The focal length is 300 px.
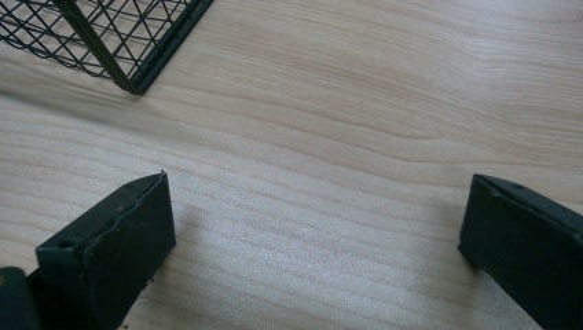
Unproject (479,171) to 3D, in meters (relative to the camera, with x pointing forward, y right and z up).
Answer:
(0.108, 0.069, -0.002)

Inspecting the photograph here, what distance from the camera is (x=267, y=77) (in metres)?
0.13

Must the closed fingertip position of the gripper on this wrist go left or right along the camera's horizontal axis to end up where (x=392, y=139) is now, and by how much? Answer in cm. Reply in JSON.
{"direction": "right", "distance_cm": 3.0}

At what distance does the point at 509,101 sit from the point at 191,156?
5.09 inches

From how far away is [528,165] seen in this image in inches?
4.28

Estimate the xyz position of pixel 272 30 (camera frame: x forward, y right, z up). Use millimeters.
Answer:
(140, -8, 64)

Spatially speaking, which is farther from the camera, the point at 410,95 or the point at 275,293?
the point at 410,95

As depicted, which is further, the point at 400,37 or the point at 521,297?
the point at 400,37

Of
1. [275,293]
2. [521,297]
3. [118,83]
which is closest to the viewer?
[521,297]

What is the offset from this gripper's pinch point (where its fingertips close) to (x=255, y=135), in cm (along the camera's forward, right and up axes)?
(0.2, -2.2, 2.0)

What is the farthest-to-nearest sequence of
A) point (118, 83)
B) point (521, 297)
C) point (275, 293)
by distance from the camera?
point (118, 83)
point (275, 293)
point (521, 297)

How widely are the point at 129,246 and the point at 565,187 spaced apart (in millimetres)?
139

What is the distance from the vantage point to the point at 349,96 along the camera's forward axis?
0.12 metres

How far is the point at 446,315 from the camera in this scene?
0.285ft

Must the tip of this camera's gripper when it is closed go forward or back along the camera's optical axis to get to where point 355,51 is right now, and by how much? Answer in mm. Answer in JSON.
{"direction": "forward", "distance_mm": 22}

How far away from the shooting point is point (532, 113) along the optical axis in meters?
0.12

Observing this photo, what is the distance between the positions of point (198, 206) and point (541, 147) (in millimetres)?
128

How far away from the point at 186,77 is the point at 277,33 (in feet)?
0.15

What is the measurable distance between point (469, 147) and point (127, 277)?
0.12 metres

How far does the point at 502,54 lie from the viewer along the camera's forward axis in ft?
0.44

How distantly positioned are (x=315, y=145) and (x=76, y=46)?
11.9cm

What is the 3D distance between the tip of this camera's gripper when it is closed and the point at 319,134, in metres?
0.02

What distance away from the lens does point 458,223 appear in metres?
0.10

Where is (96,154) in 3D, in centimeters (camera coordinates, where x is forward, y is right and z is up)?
(11.1, -7.2, 0.4)

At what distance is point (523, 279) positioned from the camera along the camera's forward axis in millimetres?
69

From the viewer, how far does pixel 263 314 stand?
87mm

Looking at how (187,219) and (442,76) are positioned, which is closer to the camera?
(187,219)
